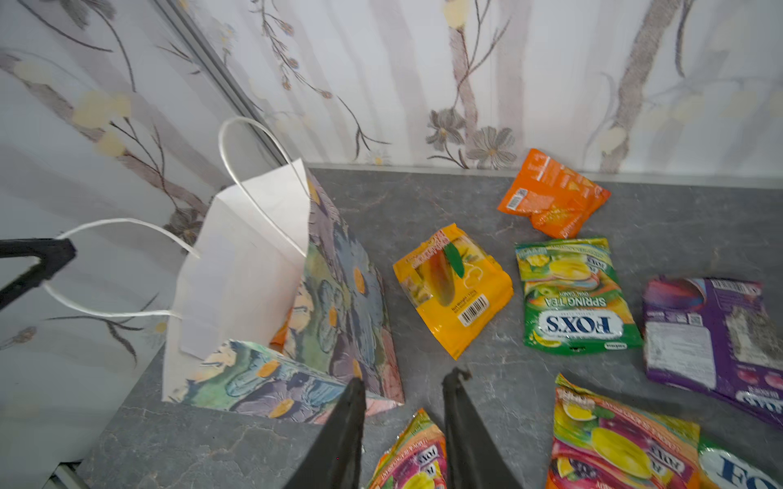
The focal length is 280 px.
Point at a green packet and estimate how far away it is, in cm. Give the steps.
Pixel: (577, 314)
Edges: (573, 239), (584, 352)
Span in pixels = √((584 − 573)² + (352 − 239)²) = 114 px
True span ≈ 15.5 cm
Depth = focal length × true span / span in pixels = 280 × 15.5 / 114 = 38.1 cm
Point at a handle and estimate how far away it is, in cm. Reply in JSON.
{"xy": [278, 230], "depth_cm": 35.0}
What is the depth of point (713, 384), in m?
0.300
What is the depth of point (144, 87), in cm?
52.9
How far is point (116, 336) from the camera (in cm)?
53.4
